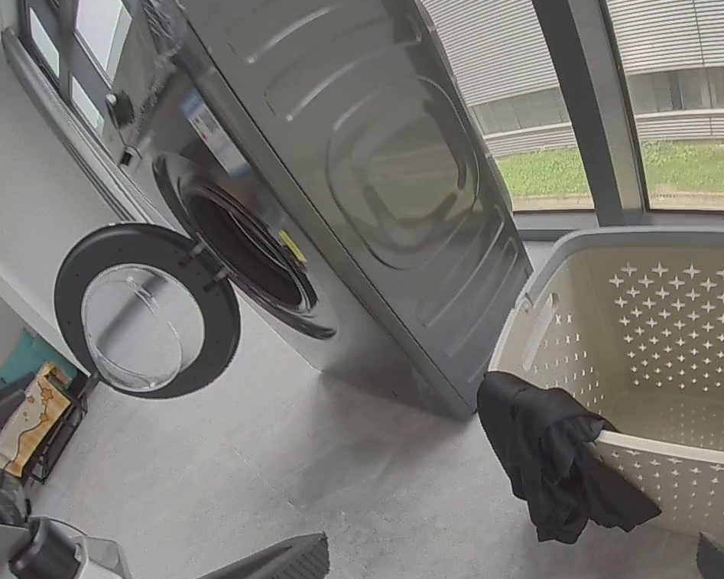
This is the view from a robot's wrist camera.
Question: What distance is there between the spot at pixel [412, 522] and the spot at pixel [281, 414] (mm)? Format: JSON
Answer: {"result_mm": 607}

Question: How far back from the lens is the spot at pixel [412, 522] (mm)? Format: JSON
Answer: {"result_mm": 669}

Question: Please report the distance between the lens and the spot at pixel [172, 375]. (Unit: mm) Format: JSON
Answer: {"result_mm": 966}

